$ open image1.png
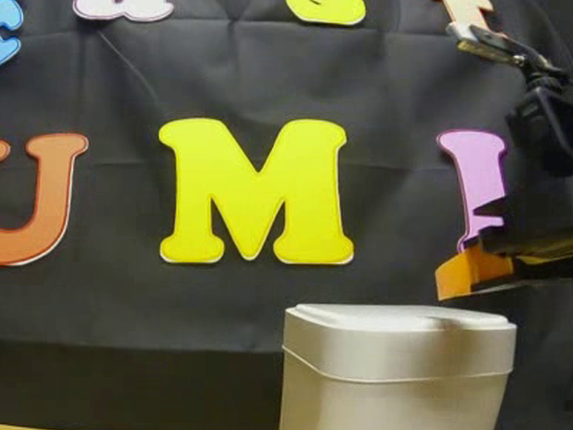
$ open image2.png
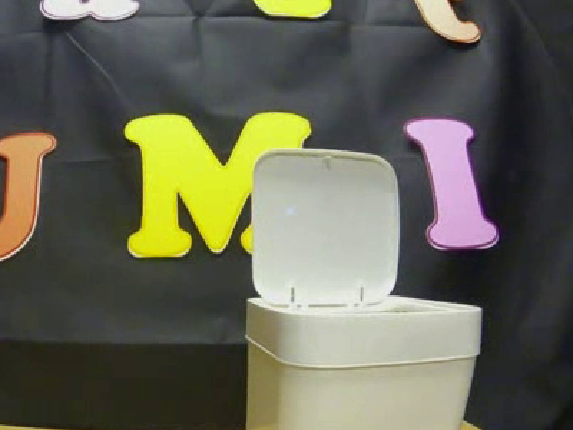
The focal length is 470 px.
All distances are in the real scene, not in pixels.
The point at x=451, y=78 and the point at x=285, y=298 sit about 80.5 cm from each other.
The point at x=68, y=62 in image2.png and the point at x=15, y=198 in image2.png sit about 35.5 cm from each other.
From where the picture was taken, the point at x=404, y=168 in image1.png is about 88.8 cm away.
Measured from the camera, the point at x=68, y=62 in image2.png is 82.6 cm away.
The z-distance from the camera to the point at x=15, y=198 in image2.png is 71.0 cm.
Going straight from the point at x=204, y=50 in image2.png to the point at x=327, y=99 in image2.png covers 26.6 cm.
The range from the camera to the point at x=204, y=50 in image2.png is 89.1 cm.
